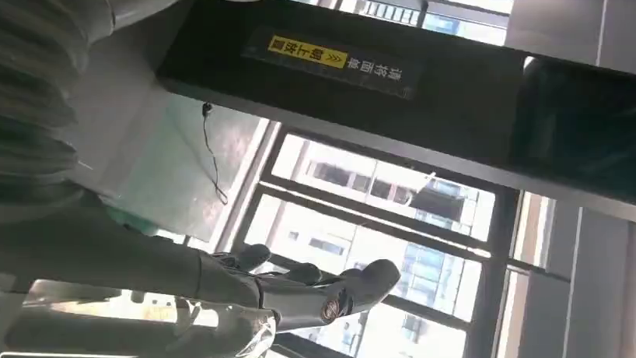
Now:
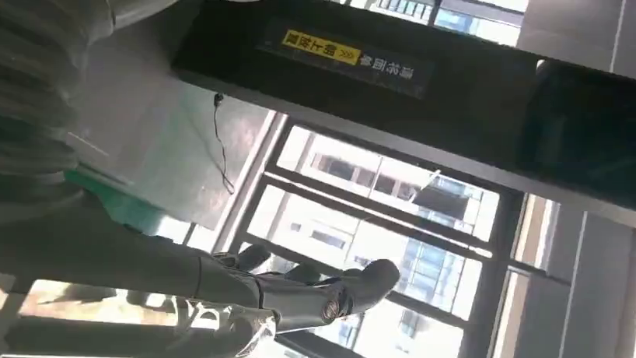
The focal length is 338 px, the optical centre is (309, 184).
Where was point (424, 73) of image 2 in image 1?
[413, 74]
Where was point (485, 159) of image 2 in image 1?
[478, 158]
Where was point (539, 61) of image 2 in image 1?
[527, 58]
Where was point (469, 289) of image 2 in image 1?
[469, 290]
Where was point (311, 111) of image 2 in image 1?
[301, 117]
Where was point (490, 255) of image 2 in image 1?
[488, 255]
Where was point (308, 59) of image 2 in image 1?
[294, 64]
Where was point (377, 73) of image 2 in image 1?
[365, 76]
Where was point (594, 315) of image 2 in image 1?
[595, 311]
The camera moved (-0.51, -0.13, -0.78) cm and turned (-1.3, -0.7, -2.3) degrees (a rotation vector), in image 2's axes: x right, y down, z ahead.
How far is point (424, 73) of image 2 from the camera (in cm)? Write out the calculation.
In image 1: (413, 74)
Lens distortion: small
Corrected for the turn = (413, 74) rotated by (1.3, 0.7, 2.3) degrees = (423, 69)
Parallax in y = 69 - 73 = -4 px, too small to triangulate
Estimated depth: about 37.4 cm
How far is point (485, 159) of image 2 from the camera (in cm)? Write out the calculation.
In image 1: (478, 158)
Lens distortion: small
Corrected for the turn = (478, 158) rotated by (1.3, 0.7, 2.3) degrees = (485, 157)
Parallax in y = 157 - 159 = -2 px, too small to triangulate
Estimated depth: about 34.2 cm
